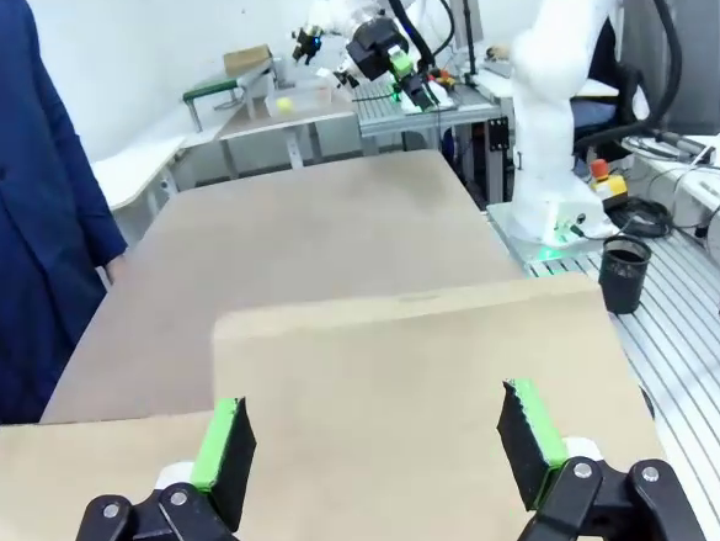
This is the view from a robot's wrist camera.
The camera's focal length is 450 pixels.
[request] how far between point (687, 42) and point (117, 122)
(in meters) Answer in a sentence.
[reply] A straight line from point (687, 42) to point (117, 122) would be 3.49 m long.
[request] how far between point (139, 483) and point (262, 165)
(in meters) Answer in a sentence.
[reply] A straight line from point (139, 483) to point (262, 165) would be 3.00 m long.
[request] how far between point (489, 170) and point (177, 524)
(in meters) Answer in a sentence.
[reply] A straight line from point (489, 170) to point (177, 524) would be 1.92 m long.
